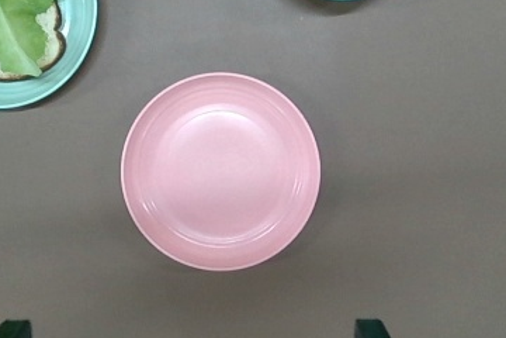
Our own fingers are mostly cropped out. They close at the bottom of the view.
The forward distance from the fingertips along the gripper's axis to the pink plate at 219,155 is 0.402 metres.
